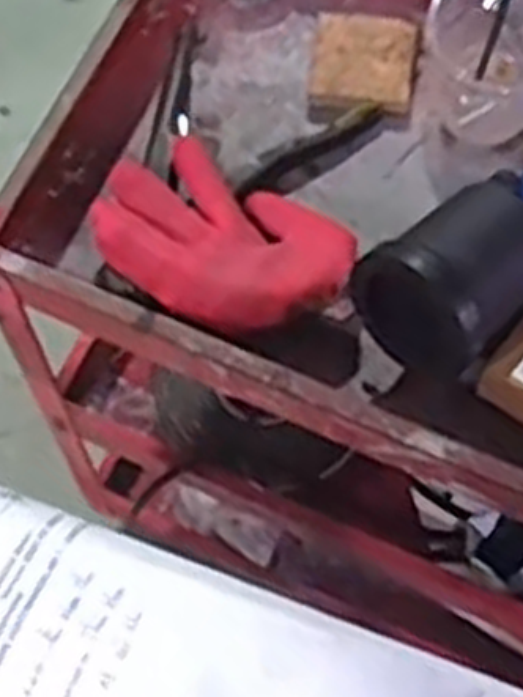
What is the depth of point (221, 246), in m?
0.78
